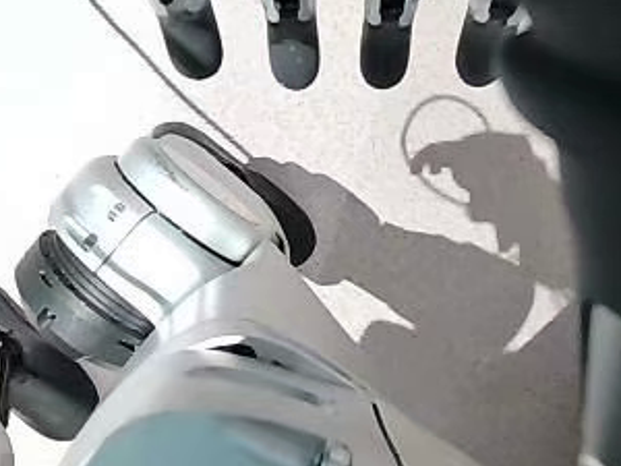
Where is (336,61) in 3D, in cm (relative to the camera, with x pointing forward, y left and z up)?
(67.5, -2.8, 18.1)

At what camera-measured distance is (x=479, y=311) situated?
0.73 metres

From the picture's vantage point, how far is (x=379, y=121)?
0.69 metres

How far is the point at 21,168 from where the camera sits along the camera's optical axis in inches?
23.83

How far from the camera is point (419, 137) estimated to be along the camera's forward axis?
0.70 m

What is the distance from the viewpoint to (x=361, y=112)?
68.5 centimetres

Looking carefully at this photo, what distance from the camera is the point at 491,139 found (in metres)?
0.71

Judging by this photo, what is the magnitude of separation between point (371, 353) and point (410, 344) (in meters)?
0.05

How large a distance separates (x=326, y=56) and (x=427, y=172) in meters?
0.17

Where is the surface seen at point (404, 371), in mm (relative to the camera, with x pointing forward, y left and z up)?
(722, -110, -160)

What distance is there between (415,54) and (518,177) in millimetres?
180

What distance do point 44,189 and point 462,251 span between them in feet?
1.45

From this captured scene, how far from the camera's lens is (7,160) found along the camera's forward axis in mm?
604

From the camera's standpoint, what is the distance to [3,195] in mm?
604

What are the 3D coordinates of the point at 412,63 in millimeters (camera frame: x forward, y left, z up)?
(688, -111, 183)

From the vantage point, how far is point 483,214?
0.71m
